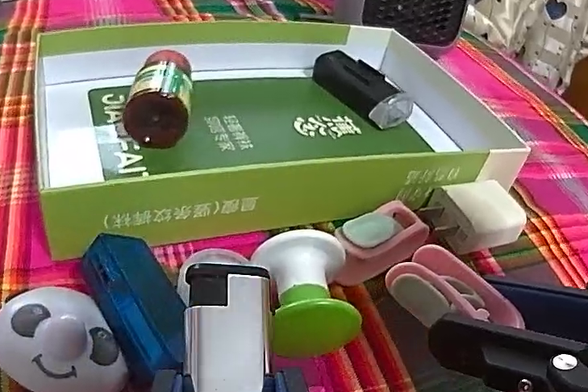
Query: I'm curious how wide the small red-capped brown bottle at column 155, row 116 is. Give it in centimeters.
Result: 2.9 cm
Query: Estimate the distance that separates the green box at column 339, row 168 and the small red-capped brown bottle at column 155, row 116. Give it in centimeters.
Result: 8.8 cm
